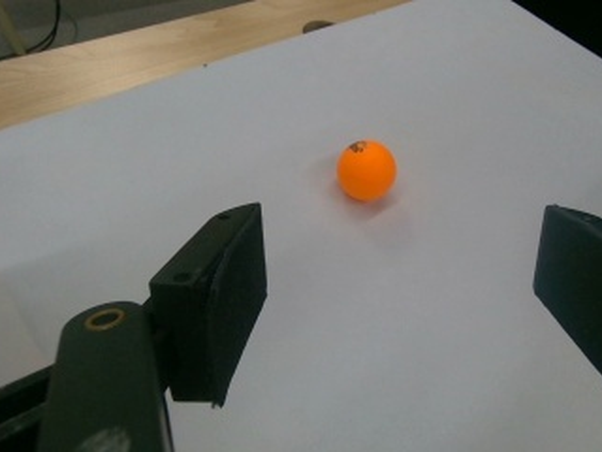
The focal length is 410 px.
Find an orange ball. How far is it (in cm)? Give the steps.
Position in the image: (365, 164)
Opposite edges: (345, 191), (386, 149)
Apparent size = √((386 − 345)² + (191 − 149)²) = 59 px
True size ≈ 3.8 cm
Depth = focal length × true size ÷ apparent size = 410 × 3.8 ÷ 59 = 26.4 cm
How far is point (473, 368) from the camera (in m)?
0.233
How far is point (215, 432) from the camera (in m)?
0.193
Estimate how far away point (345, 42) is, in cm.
39.5
